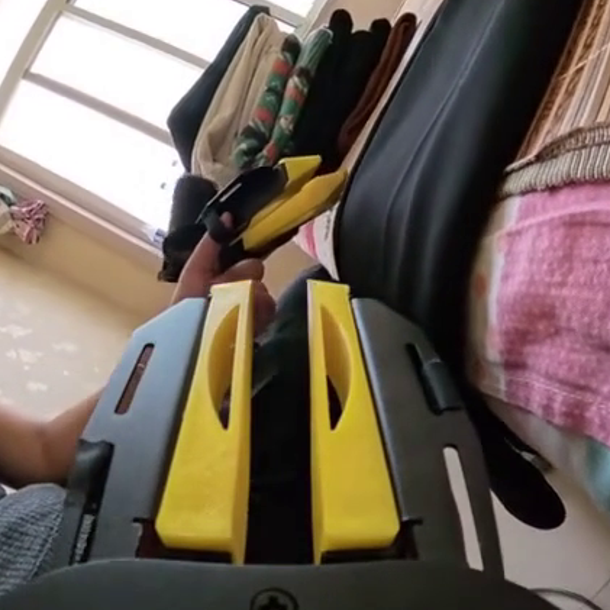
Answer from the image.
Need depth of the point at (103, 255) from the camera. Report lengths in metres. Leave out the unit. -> 1.934
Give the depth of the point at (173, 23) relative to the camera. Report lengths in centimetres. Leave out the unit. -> 185.5
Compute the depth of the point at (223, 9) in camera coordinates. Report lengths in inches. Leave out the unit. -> 73.1
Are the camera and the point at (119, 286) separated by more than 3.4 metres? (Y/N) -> N
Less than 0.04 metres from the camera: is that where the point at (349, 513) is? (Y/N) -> N
